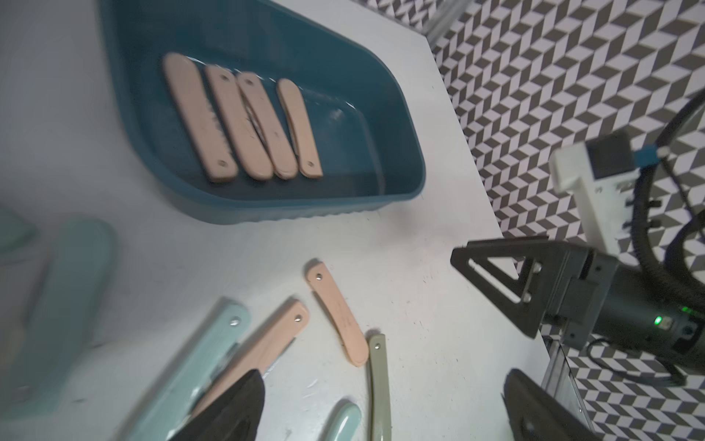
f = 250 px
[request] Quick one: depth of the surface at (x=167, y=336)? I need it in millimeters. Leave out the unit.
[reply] 160
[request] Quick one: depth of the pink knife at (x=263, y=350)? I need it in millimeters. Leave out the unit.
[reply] 187
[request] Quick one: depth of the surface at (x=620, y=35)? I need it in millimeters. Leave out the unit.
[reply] 405
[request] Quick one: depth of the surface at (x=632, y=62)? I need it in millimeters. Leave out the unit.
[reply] 404
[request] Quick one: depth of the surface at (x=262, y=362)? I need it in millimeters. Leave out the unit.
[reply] 185
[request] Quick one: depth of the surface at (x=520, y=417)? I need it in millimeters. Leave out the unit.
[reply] 79
